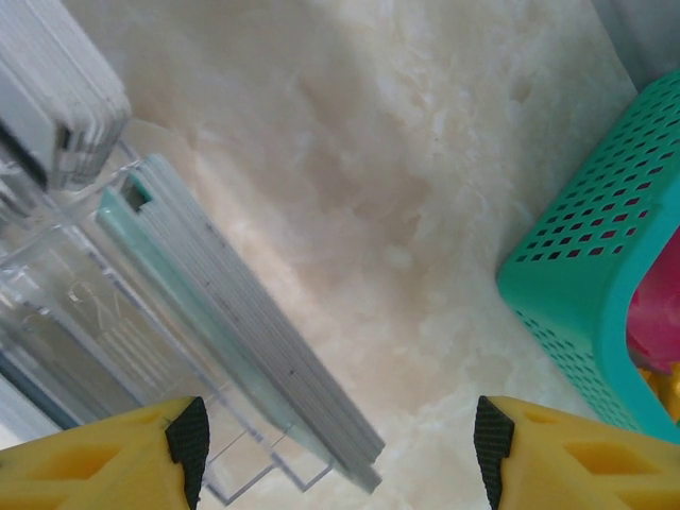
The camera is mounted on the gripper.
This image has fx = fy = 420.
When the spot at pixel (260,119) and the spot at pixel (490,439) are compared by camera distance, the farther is the spot at pixel (260,119).
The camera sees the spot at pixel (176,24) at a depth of 0.183 m.
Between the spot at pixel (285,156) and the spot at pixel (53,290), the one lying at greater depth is the spot at pixel (285,156).
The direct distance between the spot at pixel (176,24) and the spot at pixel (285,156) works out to 0.073 m.
